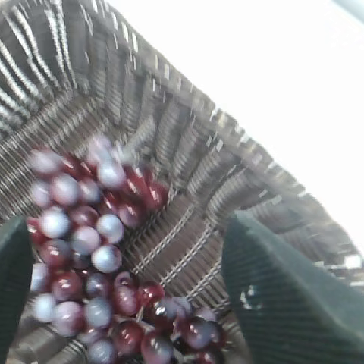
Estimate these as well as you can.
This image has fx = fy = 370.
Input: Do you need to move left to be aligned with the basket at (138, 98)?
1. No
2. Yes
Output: 1
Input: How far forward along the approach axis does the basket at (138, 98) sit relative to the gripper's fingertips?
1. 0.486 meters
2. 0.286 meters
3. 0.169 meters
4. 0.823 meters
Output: 3
